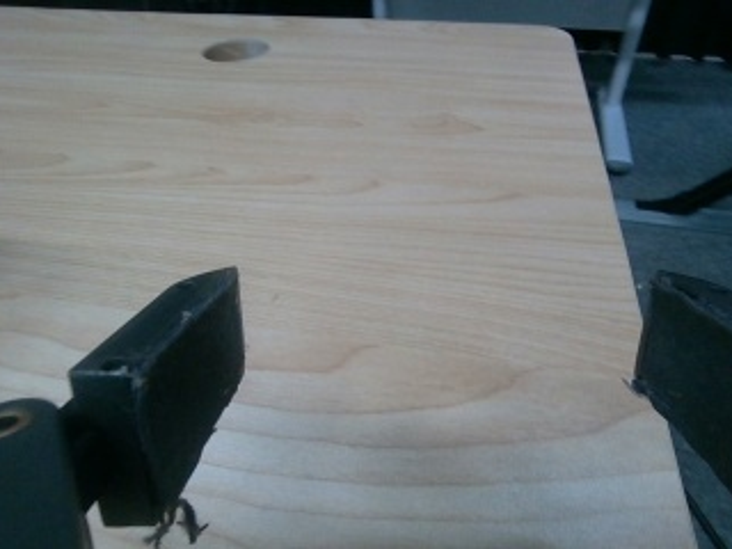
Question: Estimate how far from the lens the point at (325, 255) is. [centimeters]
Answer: About 20.1 centimeters.

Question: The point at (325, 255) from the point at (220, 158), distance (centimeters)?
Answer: About 10.0 centimeters.

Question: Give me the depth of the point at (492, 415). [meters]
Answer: About 0.145 meters.

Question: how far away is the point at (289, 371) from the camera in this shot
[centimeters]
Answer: About 16.0 centimeters.

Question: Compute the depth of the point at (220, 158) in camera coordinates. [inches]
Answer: About 10.3 inches.

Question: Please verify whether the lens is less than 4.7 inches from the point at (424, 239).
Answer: No.

